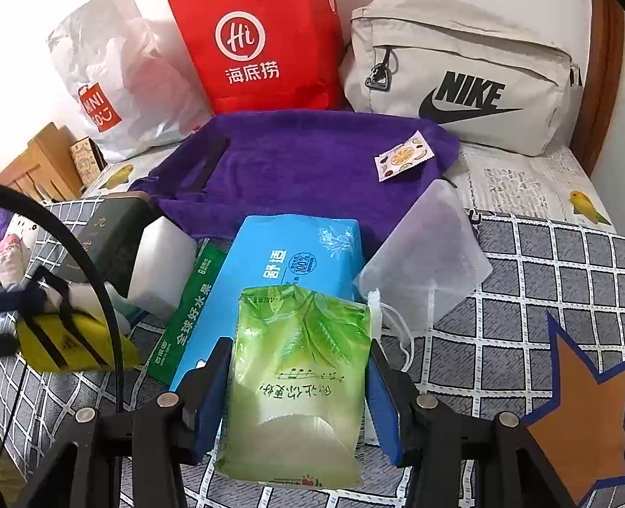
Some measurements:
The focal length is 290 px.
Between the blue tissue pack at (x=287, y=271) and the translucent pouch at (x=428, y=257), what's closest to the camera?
The blue tissue pack.
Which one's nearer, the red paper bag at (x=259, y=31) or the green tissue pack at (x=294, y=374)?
The green tissue pack.
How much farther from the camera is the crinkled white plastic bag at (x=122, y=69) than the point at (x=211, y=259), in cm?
6.6 cm.
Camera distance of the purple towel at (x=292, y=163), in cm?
34.3 cm.
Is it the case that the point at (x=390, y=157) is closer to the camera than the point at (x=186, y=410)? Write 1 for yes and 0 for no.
0
